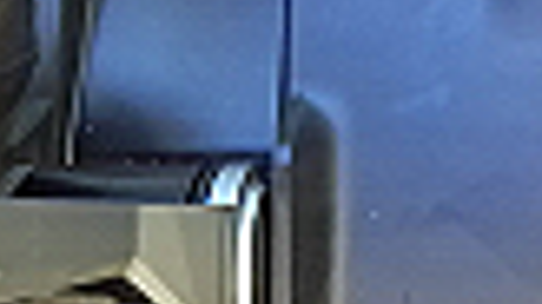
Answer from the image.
**Question:** What's the depth of the spot at pixel 122,82 in this frame (meters)?
**Answer:** 0.489 metres.

**Question:** What's the depth of the spot at pixel 432,201 in this frame (meters)?
**Answer:** 0.381 metres.

**Question:** What's the depth of the spot at pixel 472,49 in this frame (meters)?
**Answer:** 0.394 metres.

**Question:** What's the depth of the spot at pixel 472,188 in this frame (meters)?
**Answer:** 0.379 metres.

